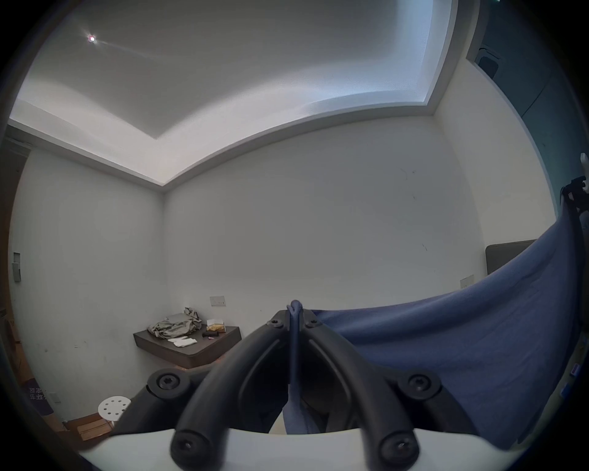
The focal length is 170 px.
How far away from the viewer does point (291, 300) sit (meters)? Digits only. 1.29
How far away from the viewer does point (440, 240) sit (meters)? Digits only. 1.05
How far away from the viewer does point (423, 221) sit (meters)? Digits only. 1.10
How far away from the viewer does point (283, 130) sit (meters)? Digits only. 1.34
